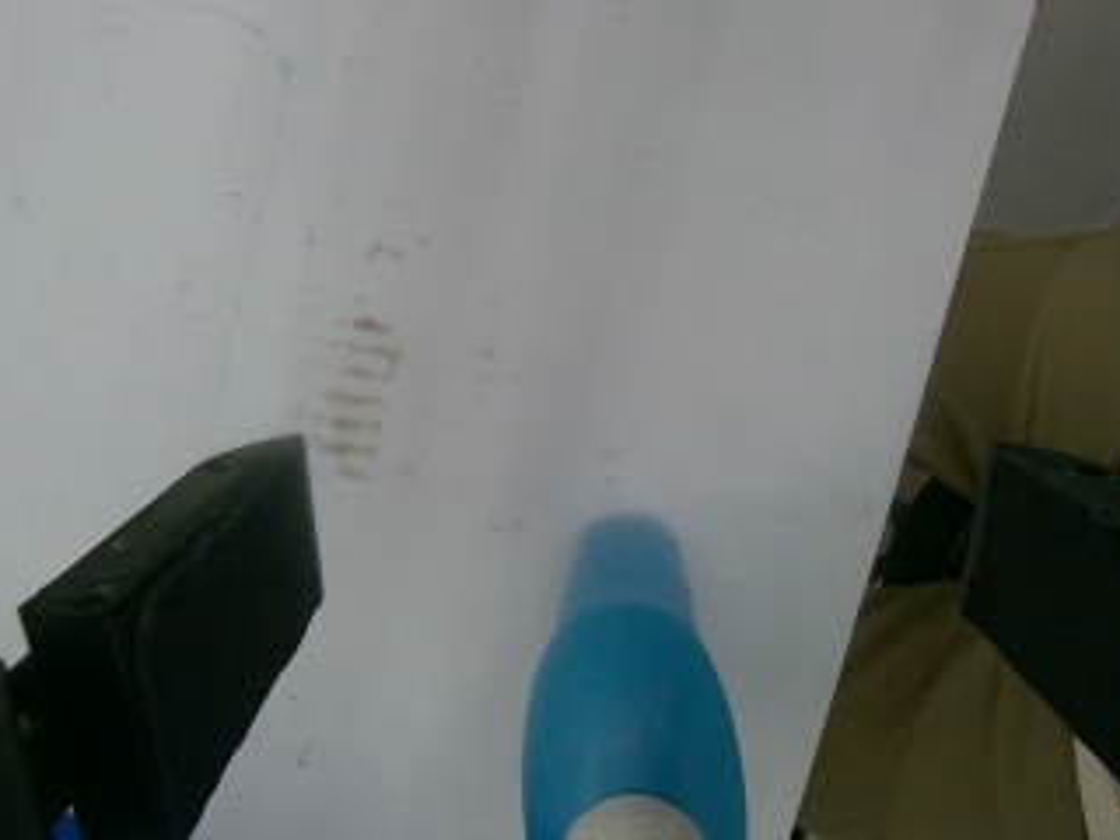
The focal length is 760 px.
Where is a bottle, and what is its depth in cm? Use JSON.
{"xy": [628, 698], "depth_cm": 17.3}
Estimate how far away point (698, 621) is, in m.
0.333
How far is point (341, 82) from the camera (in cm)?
33.2
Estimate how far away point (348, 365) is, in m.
0.337
